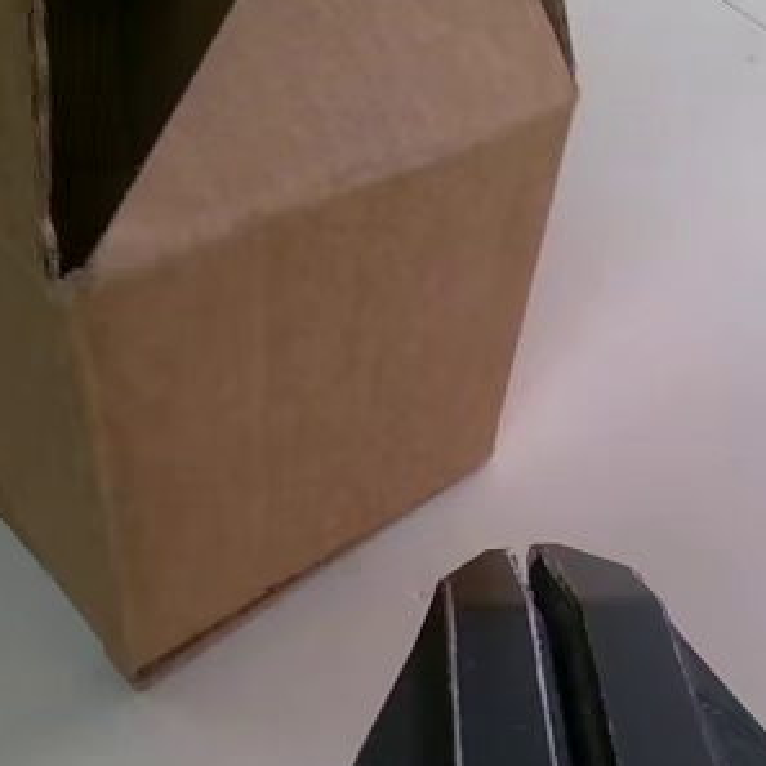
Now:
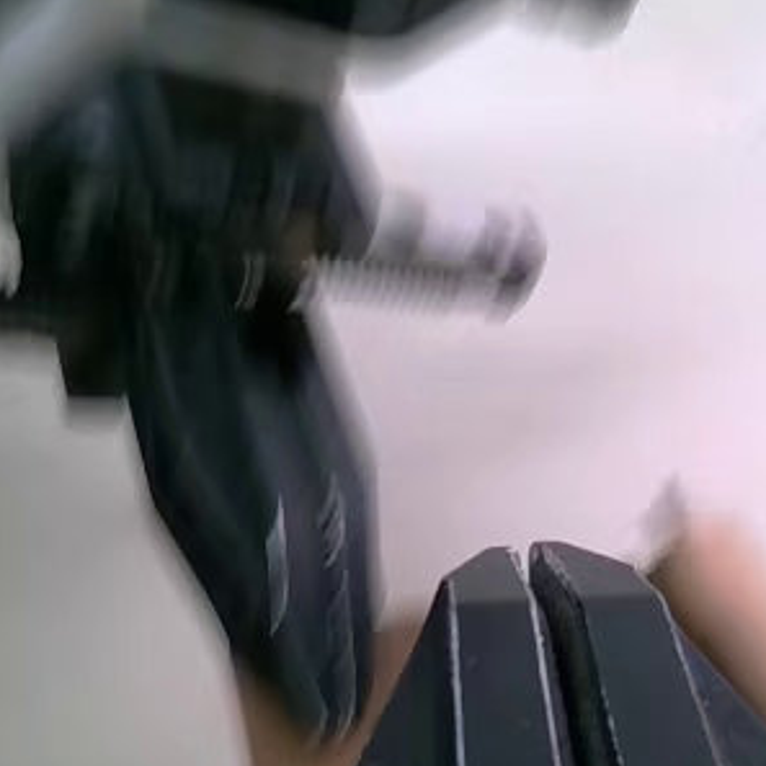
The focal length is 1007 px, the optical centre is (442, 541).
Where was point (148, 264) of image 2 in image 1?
out of view
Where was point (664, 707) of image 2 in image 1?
on the gripper
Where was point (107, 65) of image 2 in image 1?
out of view
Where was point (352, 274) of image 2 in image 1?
out of view
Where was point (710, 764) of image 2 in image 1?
on the gripper
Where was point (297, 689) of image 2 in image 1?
moved
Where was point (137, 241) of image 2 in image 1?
out of view
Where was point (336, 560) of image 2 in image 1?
moved
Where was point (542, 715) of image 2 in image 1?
on the gripper
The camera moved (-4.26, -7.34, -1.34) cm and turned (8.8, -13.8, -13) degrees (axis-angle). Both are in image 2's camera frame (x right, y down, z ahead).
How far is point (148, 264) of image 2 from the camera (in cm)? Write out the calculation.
Match in image 1: out of view, so can't triangulate
Depth by eye: about 14.7 cm
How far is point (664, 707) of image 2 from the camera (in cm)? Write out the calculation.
Match in image 1: it moves with the camera, so can't triangulate
Depth by eye: about 6.8 cm
